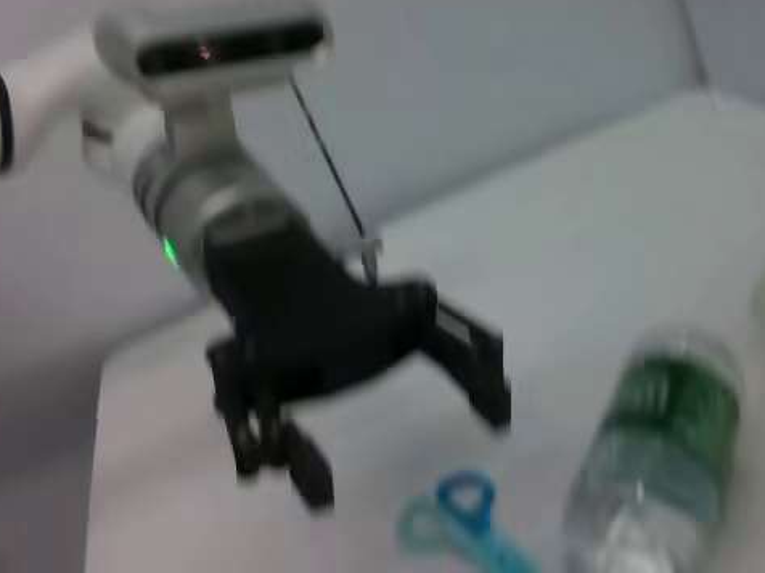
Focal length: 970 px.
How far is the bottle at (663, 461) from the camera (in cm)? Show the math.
Physical span ≈ 5.7 cm
Opposite edges: (598, 433), (726, 489)
Apparent span = √((726 - 598)² + (489 - 433)²) = 140 px
Depth = focal length × physical span / apparent span = 970 × 5.7 / 140 = 39.5 cm
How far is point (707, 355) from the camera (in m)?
0.454
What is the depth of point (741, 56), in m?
0.850
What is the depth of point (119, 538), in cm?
57.0
